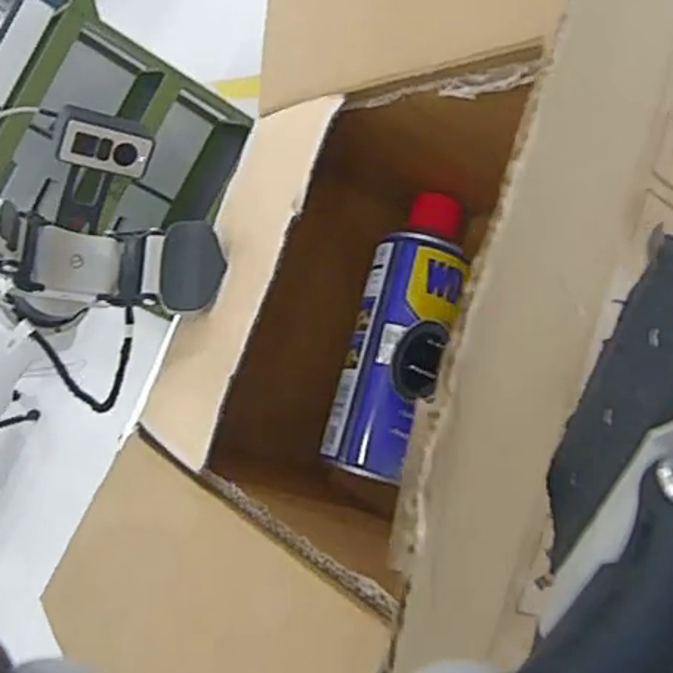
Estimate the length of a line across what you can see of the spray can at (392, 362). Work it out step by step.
True span ≈ 18.6 cm
Endpoints: (358, 475), (444, 194)
Apparent span = √((444 − 358)² + (475 − 194)²) = 294 px
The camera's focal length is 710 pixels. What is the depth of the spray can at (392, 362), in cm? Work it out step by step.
Depth = focal length × true span ÷ apparent span = 710 × 18.6 ÷ 294 = 44.9 cm
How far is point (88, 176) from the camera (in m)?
0.518
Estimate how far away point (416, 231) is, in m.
0.462
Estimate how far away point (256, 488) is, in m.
0.378
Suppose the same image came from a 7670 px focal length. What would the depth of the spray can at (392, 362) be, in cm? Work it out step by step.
Depth = focal length × true span ÷ apparent span = 7670 × 18.6 ÷ 294 = 485.2 cm
